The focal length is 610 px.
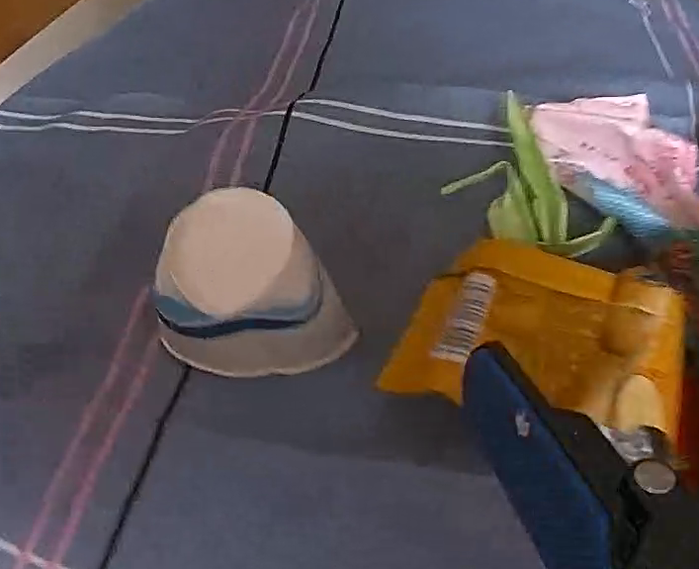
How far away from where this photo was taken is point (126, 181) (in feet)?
1.20

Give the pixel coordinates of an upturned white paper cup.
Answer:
(248, 294)

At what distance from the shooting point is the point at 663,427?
194mm

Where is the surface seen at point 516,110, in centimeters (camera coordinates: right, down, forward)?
(9.7, -9.3, 32.5)

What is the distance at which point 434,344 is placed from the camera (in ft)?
0.75

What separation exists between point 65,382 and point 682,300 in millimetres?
277

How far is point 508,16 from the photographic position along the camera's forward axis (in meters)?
0.48

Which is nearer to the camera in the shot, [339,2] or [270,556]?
[270,556]

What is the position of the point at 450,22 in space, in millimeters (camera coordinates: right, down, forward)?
(92, -214, 476)

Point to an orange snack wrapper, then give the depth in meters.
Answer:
(540,329), 0.227 meters

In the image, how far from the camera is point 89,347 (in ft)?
0.94

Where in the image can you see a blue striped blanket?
(243, 536)

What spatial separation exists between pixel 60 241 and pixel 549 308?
27.1 cm

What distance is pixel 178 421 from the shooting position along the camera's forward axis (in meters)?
0.27

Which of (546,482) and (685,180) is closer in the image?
(546,482)

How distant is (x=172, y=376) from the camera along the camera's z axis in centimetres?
28.0

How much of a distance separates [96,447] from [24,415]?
44 mm

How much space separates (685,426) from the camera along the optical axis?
0.722 ft

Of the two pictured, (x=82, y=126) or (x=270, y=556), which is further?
(x=82, y=126)

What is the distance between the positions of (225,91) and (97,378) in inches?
9.52
